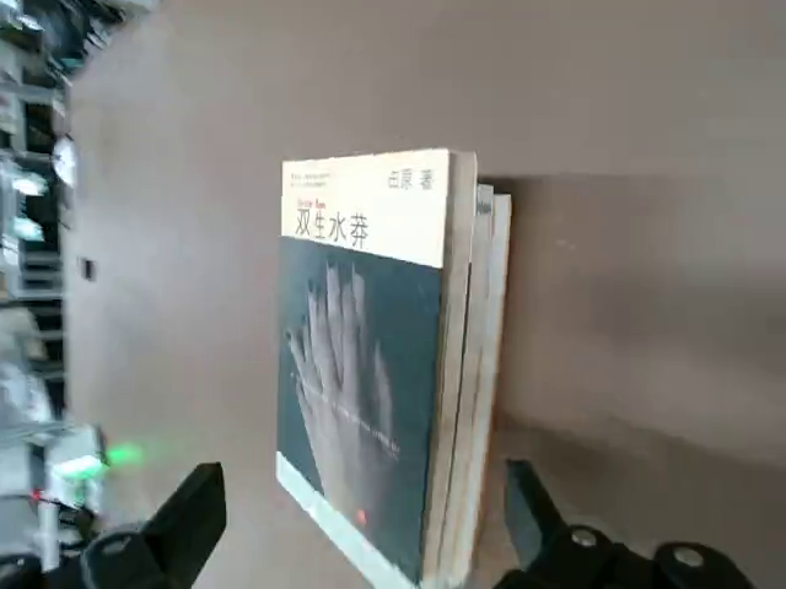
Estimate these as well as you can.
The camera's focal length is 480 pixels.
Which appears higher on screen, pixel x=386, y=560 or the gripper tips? the gripper tips
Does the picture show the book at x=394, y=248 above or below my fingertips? above
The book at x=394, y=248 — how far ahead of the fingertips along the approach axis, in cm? 8.0 centimeters
